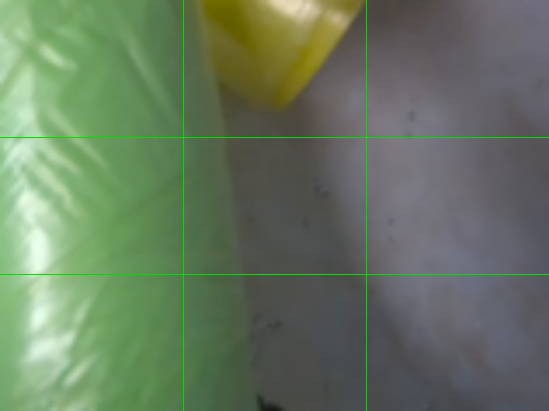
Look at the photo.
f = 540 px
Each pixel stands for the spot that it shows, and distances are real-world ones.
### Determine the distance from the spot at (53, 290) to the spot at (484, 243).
Around 13.8 centimeters, point to point.

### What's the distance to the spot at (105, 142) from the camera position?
6.3 centimeters from the camera.

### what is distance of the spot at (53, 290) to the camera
It's roughly 6.2 centimeters from the lens.

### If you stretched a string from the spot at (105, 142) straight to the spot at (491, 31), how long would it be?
Just about 14.7 centimeters.

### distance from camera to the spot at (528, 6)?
About 18.2 centimeters from the camera.

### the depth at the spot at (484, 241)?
17.5 centimeters from the camera.

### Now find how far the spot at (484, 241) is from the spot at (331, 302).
About 4.6 centimeters, straight-line.

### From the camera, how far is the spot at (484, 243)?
Depth: 17.4 centimeters.

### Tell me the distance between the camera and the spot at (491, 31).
The depth is 17.8 centimeters.

